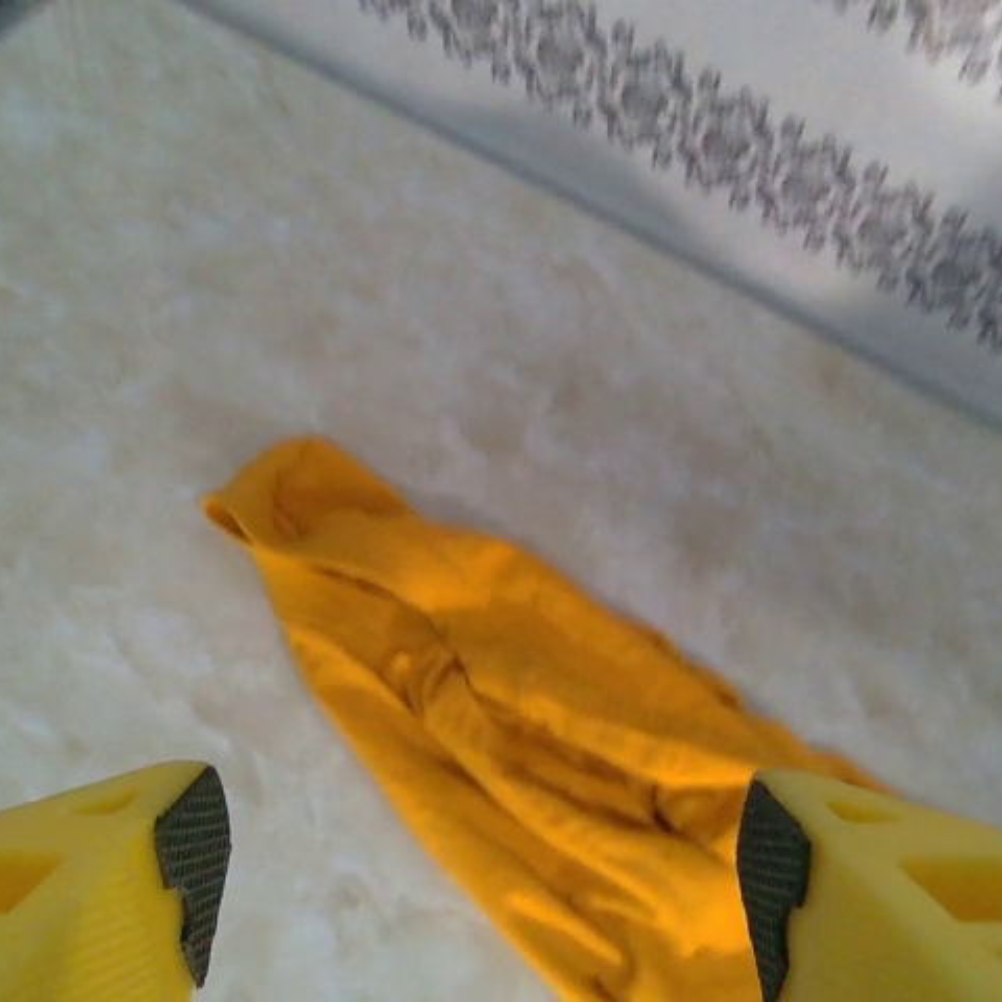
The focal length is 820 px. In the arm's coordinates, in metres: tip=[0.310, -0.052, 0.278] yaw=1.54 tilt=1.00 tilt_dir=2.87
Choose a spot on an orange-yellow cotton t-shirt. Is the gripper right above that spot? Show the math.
Orange-yellow cotton t-shirt: at (512, 731)
Spot straight below the gripper: (240, 909)
Offset right in the image ≈ 0.101 m
Offset up in the image ≈ 0.071 m
Image right, in the arm's axes = (cos(yaw), sin(yaw)) = (cos(1.54), sin(1.54)) = (0.031, 1.000)
Image up, in the arm's axes = (-sin(yaw), cos(yaw)) = (-1.000, 0.031)
Move = offset right × image right + offset up × image up = 0.101 × (0.031, 1.000) + 0.071 × (-1.000, 0.031) = (-0.068, 0.103) m
Goal = tip + move = (0.310, -0.052) + (-0.068, 0.103) = (0.242, 0.051) m
Length of the move = √((-0.068)² + 0.103²) = 0.123 m
Lined up (within 0.02 m)? 0.123 ≥ 0.02, so no
